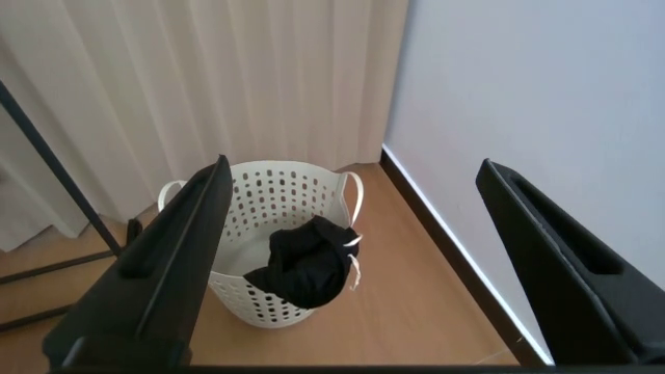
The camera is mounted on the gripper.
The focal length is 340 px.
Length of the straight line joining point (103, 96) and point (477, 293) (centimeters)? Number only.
120.7

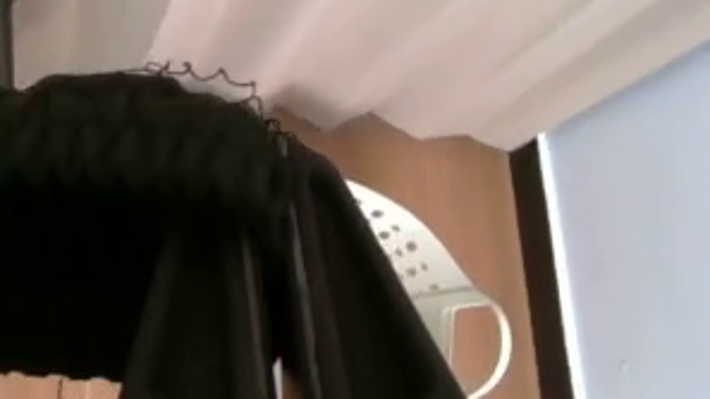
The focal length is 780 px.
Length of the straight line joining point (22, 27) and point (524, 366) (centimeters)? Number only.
107.3

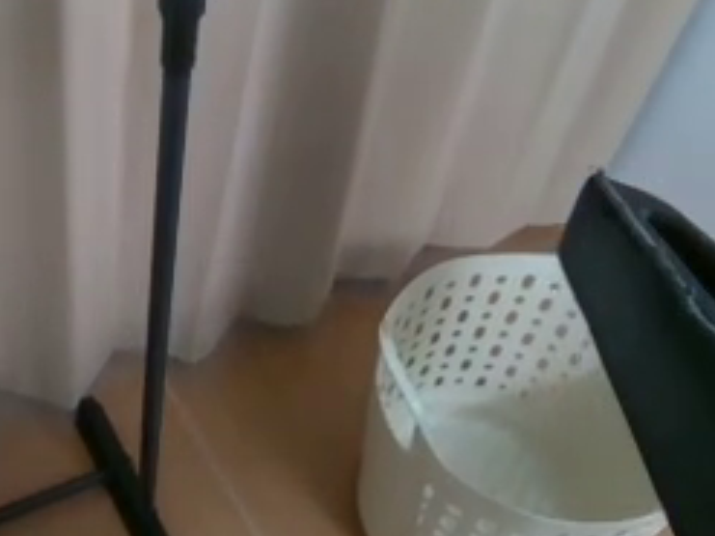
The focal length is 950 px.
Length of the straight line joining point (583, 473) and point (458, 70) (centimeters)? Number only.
57.4

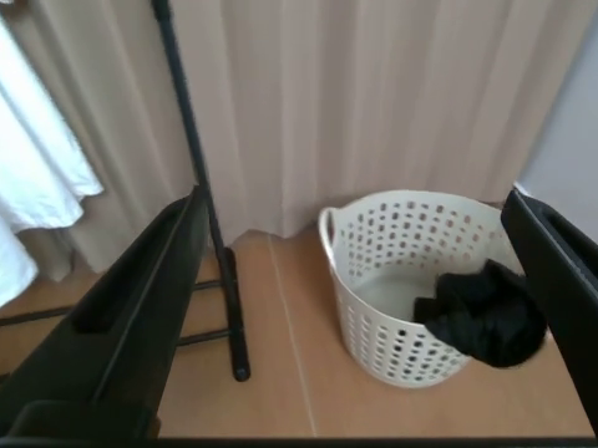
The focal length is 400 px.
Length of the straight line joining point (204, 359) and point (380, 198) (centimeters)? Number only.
58.4

